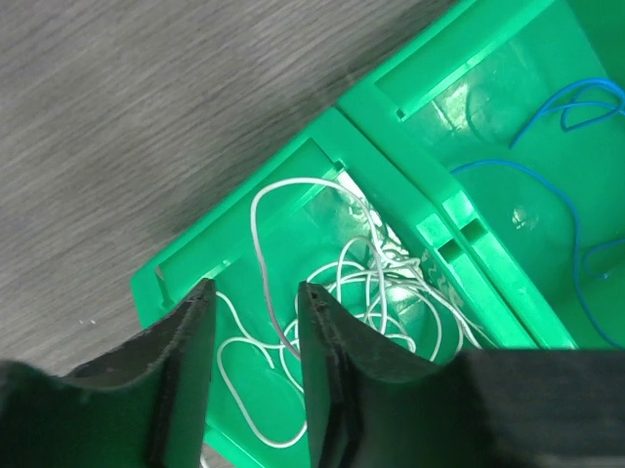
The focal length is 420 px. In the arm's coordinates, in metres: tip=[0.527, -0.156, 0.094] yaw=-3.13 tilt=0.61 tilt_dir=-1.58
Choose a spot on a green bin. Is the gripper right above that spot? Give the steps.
Green bin: pixel (444, 116)
Spot straight below the gripper: (261, 235)
Error right in the image: about 0.089 m
Error up in the image: about 0.059 m
Image right, in the arm's axes = (cos(yaw), sin(yaw)) = (cos(-3.13), sin(-3.13)) = (-1.000, -0.012)
Image up, in the arm's axes = (-sin(yaw), cos(yaw)) = (0.012, -1.000)
Move = error right * image right + error up * image up = 0.089 * (-1.000, -0.012) + 0.059 * (0.012, -1.000) = (-0.088, -0.060) m
Goal = tip + move = (0.527, -0.156) + (-0.088, -0.060) = (0.439, -0.216) m
Distance to move = sqrt((-0.088)^2 + (-0.060)^2) = 0.107 m
Lined up (within 0.02 m)? 0.107 >= 0.02, so no
